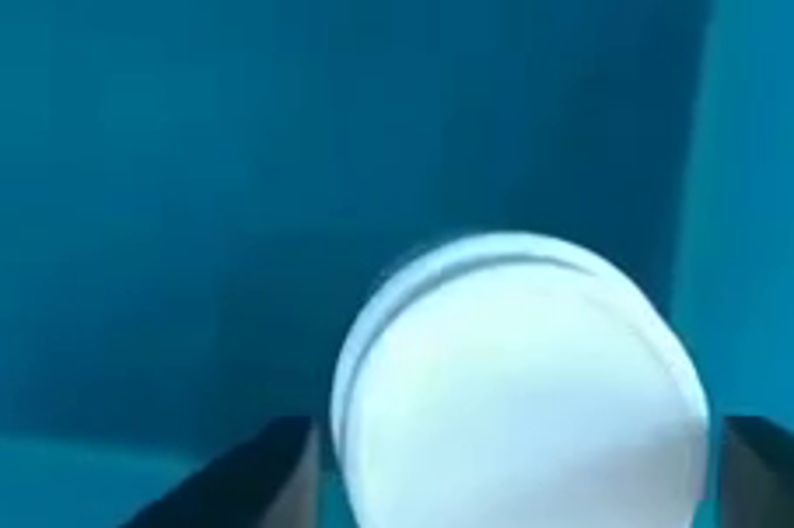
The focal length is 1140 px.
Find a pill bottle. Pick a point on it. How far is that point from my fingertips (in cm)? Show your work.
Where the fingertips would meet: at (545, 475), depth: about 10.9 cm
Pill bottle: at (519, 431), depth: about 10.3 cm
Ahead = object depth - fingertip depth = 10.3 - 10.9 = -0.6 cm
Right of the fingertips: about -0.3 cm
Down from the fingertips: about -0.5 cm
Straight-line distance = sqrt(ahead^2 + right^2 + down^2) = sqrt((-0.6)^2 + (-0.3)^2 + (-0.5)^2) = 0.8 cm
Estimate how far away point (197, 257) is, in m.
0.178
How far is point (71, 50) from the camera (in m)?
0.176
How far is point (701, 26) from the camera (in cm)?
17.7
